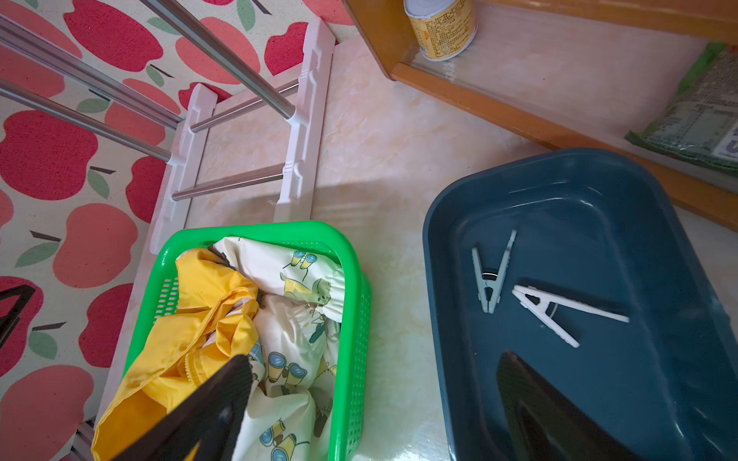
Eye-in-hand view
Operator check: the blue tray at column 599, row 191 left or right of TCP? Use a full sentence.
To grasp the blue tray at column 599, row 191, the jaws have to slide right.
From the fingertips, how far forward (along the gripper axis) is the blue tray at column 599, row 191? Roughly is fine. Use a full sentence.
The blue tray at column 599, row 191 lies ahead of the gripper tips, along the gripper axis, by 0.15 m.
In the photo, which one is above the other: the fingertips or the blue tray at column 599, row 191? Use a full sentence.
In the photo, the blue tray at column 599, row 191 is above the fingertips.
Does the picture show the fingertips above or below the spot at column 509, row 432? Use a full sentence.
In the picture, the fingertips are above the spot at column 509, row 432.
